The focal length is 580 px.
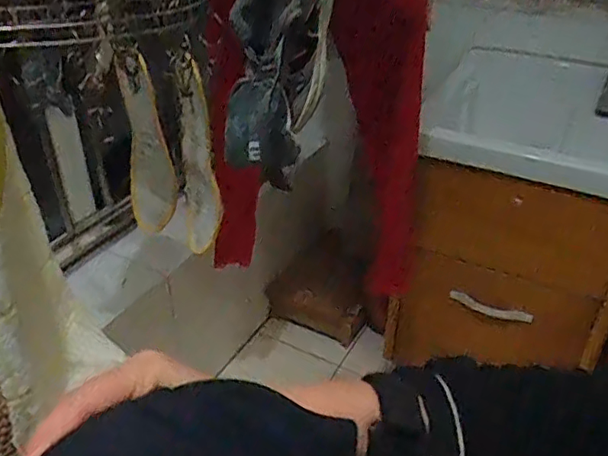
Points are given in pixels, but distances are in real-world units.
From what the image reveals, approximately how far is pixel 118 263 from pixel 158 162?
768mm

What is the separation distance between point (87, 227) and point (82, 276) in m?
0.120

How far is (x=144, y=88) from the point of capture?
72.0 cm

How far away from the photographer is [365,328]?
2.124 m

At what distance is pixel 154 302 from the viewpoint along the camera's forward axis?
135.9cm

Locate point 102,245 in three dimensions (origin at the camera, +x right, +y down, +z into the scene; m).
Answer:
(-0.510, 0.043, 1.475)

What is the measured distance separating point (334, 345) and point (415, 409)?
6.394ft

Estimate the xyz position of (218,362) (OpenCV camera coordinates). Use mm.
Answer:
(-251, 395, 1712)

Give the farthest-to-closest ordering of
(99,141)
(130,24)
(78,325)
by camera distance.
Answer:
(99,141), (78,325), (130,24)

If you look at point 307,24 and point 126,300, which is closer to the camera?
point 307,24

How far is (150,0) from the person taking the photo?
24.70 inches

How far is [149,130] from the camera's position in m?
0.763

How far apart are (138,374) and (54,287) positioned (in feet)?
1.915

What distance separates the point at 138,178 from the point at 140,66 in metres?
0.181

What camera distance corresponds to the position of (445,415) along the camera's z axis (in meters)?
0.311

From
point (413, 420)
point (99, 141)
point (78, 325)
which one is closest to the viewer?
point (413, 420)

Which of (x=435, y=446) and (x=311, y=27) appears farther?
(x=311, y=27)

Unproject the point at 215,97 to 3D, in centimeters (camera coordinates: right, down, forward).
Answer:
(-9.9, -14.6, 65.3)

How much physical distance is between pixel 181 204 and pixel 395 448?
57.5 centimetres

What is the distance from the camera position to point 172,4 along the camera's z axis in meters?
0.608

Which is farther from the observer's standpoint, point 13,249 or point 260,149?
point 13,249

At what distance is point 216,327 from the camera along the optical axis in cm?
170.2

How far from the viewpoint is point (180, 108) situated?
2.288 feet
